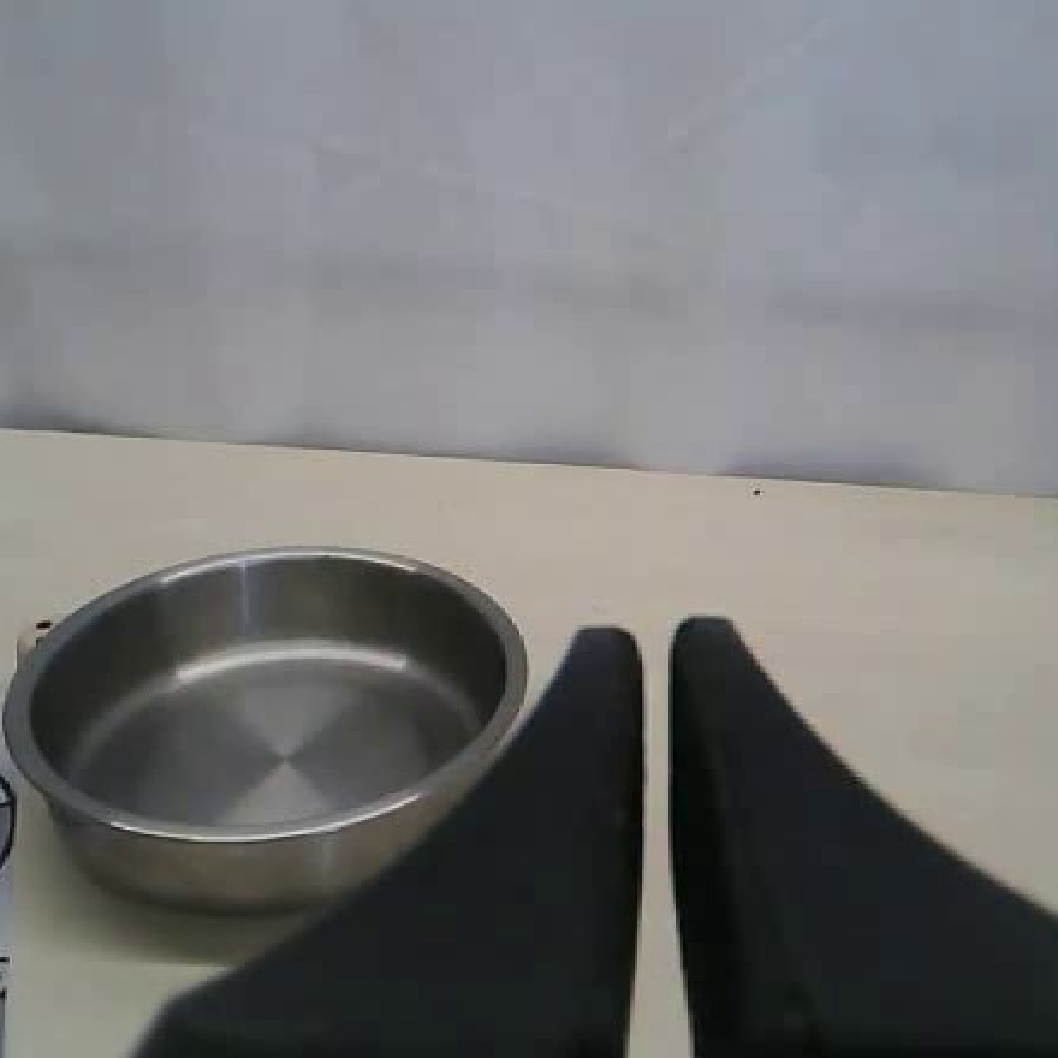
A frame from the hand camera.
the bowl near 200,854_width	0.167 m.
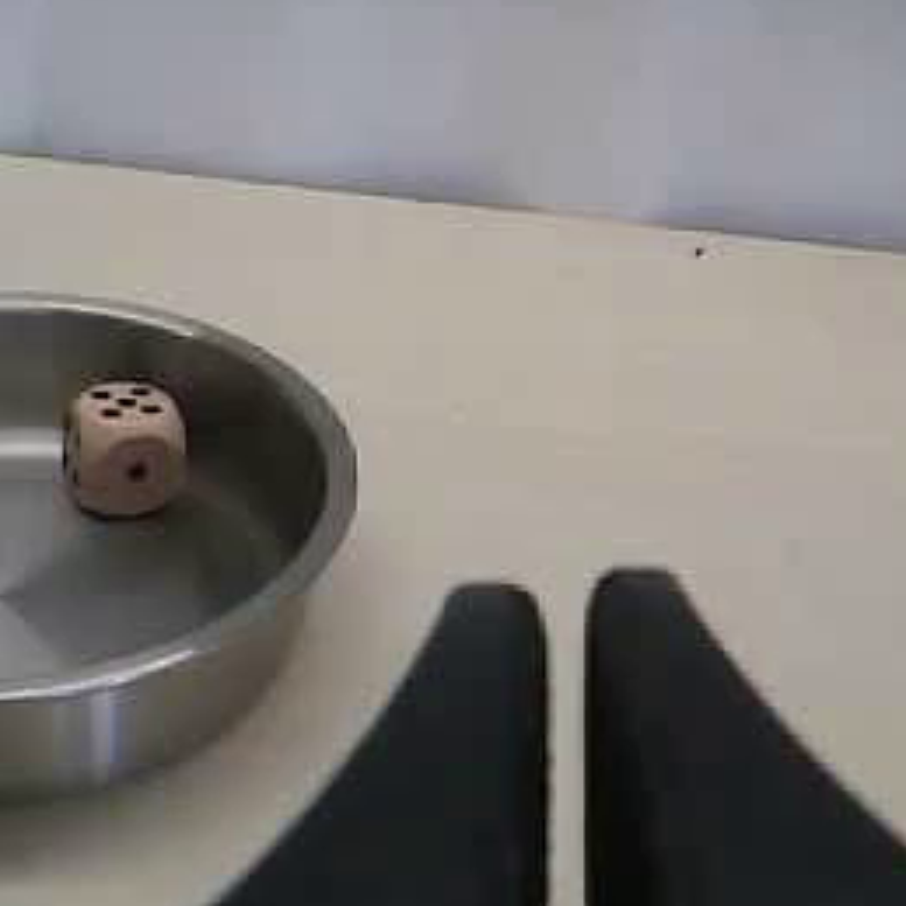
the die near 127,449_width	0.032 m.
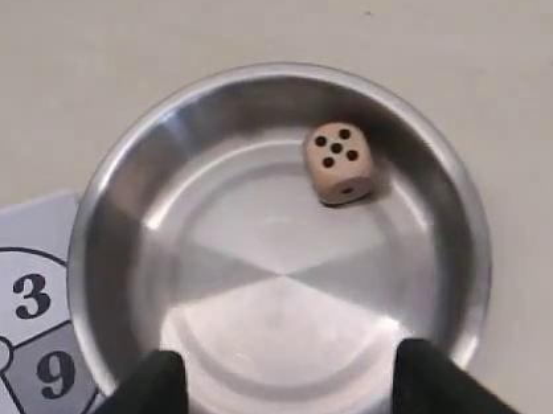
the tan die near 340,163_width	0.030 m.
